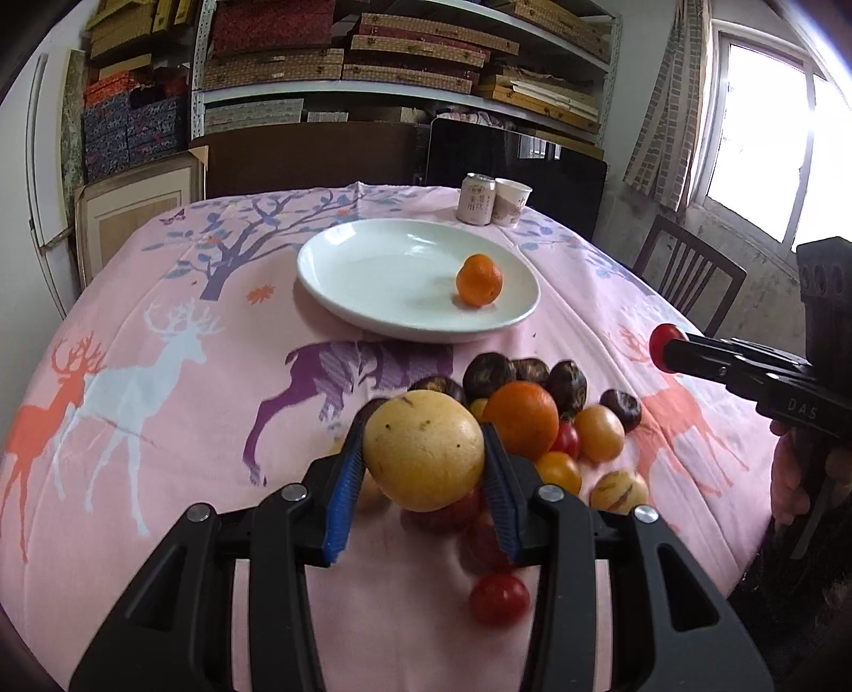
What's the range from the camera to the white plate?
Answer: About 35.8 centimetres
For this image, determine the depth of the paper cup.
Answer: About 53.5 centimetres
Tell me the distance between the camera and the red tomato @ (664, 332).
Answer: About 15.4 centimetres
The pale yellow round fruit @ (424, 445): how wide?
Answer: About 3.8 centimetres
